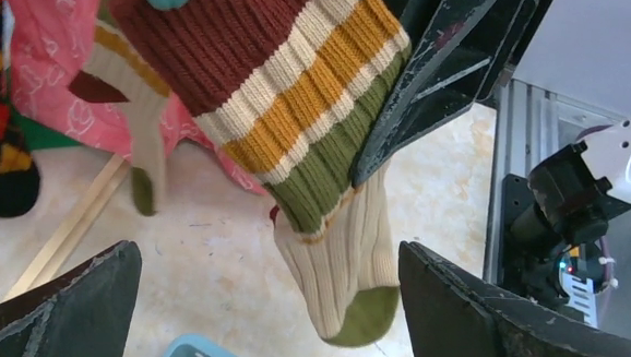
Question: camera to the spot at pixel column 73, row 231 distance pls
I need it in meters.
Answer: Approximately 0.485m

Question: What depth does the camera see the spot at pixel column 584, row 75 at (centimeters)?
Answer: Approximately 77.4cm

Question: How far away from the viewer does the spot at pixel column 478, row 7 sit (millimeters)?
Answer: Approximately 161mm

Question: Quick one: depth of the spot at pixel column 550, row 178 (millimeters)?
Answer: Approximately 519mm

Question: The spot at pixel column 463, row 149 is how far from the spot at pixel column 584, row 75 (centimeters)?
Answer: Approximately 24.8cm

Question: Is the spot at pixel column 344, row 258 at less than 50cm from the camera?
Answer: Yes

